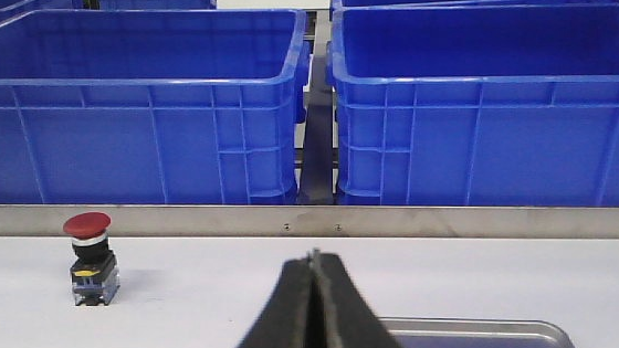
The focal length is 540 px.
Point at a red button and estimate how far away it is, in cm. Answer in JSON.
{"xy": [88, 224], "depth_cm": 46.9}
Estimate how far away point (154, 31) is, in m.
0.83
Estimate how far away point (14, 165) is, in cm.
59.6
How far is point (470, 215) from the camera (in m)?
0.58
